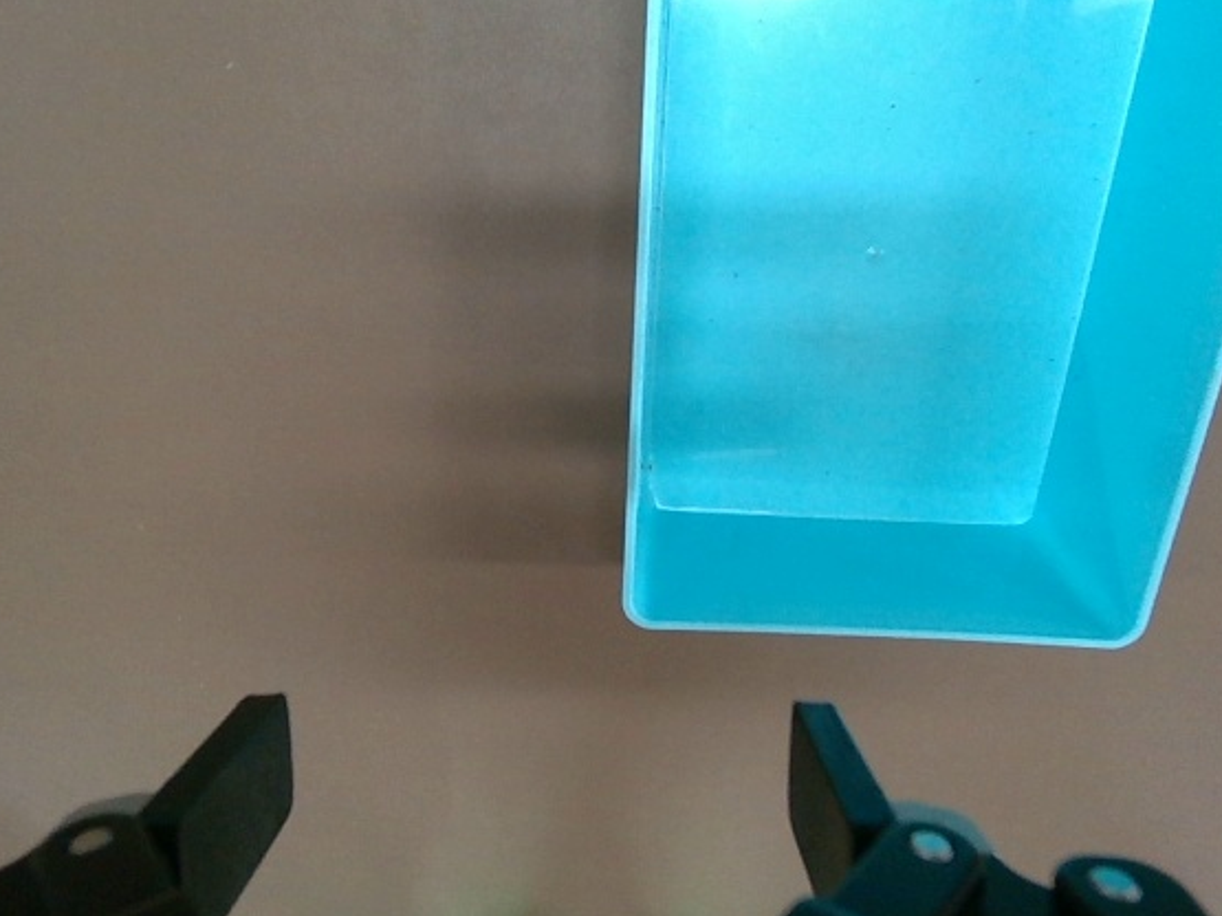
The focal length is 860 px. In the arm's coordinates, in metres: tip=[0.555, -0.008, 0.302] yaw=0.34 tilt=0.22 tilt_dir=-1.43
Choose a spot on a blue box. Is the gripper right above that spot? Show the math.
Blue box: pixel (908, 256)
Spot straight below the gripper: (602, 337)
Gap right in the picture ≈ 0.155 m
Gap up in the picture ≈ 0.042 m
Picture right, in the arm's axes = (cos(yaw), sin(yaw)) = (cos(0.34), sin(0.34)) = (0.943, 0.333)
Picture up, in the arm's axes = (-sin(yaw), cos(yaw)) = (-0.333, 0.943)
Move = gap right × picture right + gap up × picture up = 0.155 × (0.943, 0.333) + 0.042 × (-0.333, 0.943) = (0.132, 0.091) m
Target = tip + move = (0.555, -0.008) + (0.132, 0.091) = (0.687, 0.083) m
Length of the move = √(0.132² + 0.091²) = 0.160 m
Lined up (within 0.02 m)? 0.160 ≥ 0.02, so no
